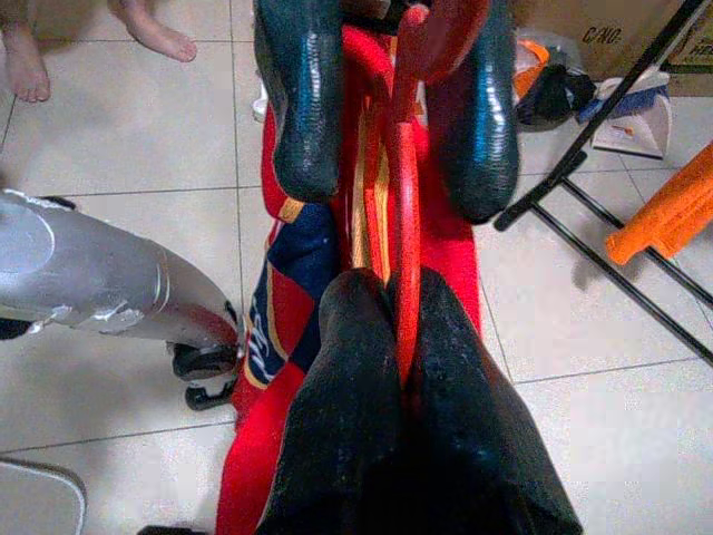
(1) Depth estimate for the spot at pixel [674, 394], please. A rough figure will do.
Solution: 93 centimeters
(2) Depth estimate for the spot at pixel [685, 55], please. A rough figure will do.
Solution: 120 centimeters
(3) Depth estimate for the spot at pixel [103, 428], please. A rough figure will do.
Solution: 82 centimeters
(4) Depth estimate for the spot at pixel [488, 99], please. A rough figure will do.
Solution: 9 centimeters
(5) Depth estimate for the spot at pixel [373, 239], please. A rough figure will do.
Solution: 13 centimeters
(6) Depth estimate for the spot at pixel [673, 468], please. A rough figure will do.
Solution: 86 centimeters
